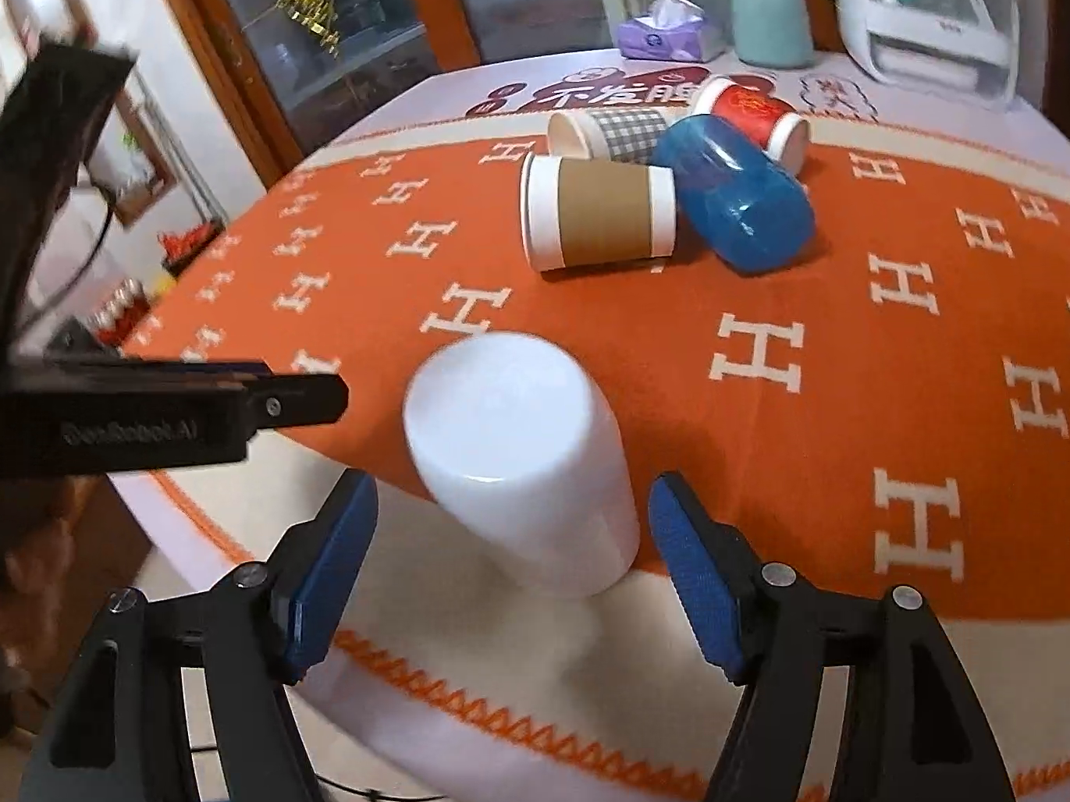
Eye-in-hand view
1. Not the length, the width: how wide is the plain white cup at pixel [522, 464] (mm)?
about 49 millimetres
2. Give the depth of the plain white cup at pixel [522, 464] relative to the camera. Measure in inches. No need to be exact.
about 4 inches
